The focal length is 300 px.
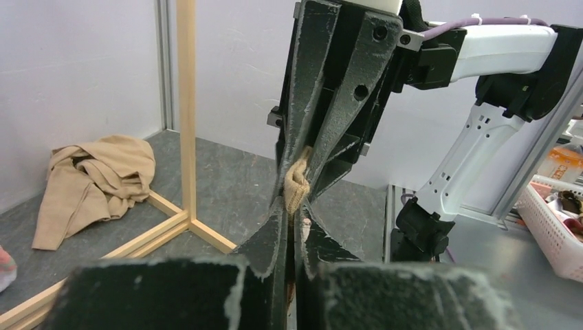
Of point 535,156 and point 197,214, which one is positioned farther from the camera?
point 535,156

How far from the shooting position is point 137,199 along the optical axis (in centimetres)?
62.0

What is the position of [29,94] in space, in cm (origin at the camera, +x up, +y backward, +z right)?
(13.8, -56.6, -51.4)

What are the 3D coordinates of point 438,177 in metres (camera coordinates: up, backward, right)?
(-0.018, -0.496, 0.239)

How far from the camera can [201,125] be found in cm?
94.9

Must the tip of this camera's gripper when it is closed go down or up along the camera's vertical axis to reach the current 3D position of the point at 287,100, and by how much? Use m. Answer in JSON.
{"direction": "up", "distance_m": 0.057}

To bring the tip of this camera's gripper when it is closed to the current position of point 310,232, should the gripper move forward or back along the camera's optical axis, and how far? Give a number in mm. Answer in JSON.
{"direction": "back", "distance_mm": 52}

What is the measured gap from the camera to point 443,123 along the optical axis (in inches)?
29.28

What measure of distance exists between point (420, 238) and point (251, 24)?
2.135ft

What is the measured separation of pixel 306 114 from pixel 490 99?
0.41 metres

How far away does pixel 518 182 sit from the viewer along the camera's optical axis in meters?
0.75

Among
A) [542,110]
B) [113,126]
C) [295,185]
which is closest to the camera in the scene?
[295,185]

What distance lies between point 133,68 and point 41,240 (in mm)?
486

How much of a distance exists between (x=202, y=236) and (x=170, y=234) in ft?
0.19

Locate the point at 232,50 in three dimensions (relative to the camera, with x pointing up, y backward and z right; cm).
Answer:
(32.0, -81.9, -17.6)

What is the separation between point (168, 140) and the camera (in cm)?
88.5

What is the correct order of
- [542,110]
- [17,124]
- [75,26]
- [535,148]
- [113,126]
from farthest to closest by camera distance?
[113,126] → [535,148] → [75,26] → [17,124] → [542,110]

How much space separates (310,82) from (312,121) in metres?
0.02

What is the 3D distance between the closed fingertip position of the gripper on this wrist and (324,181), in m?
0.04

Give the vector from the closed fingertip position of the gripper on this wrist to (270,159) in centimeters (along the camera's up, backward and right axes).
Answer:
(3.9, -73.3, -7.4)

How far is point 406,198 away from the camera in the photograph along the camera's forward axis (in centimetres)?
80.7

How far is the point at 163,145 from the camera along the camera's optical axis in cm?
85.3

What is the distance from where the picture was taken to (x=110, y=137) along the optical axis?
2.352 ft

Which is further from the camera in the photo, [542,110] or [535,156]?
[535,156]

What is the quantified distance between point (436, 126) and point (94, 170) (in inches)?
31.41

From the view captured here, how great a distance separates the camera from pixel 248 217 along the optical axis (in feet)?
2.12

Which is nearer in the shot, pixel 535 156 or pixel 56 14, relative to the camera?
pixel 56 14
